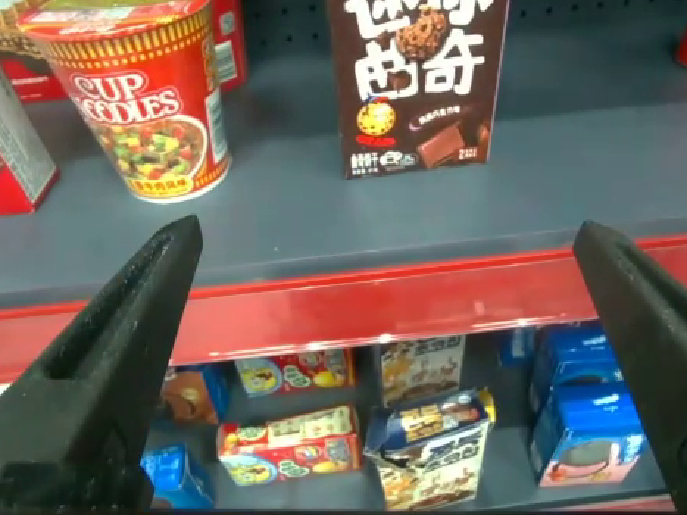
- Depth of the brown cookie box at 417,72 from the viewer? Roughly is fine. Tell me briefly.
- Roughly 0.26 m from the viewpoint.
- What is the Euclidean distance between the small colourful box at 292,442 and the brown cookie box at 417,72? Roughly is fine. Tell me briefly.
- Roughly 0.40 m in a straight line.
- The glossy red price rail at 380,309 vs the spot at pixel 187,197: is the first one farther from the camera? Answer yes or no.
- No
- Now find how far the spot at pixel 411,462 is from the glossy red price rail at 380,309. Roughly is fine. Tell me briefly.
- Straight line: 0.27 m.
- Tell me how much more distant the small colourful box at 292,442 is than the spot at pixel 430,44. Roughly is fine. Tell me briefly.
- by 0.26 m
